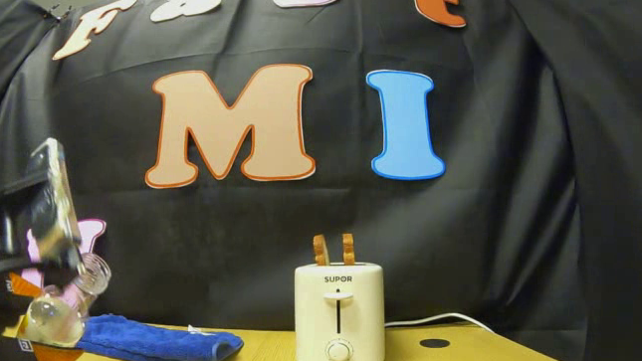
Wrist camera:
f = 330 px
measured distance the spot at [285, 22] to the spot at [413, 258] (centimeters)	81.1
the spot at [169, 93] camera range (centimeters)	72.7
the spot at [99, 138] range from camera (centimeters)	74.4
